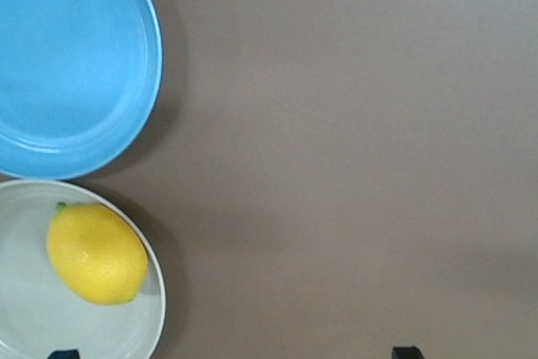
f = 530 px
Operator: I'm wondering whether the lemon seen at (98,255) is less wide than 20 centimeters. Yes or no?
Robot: Yes
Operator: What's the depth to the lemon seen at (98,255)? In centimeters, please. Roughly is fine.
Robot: 38 centimeters
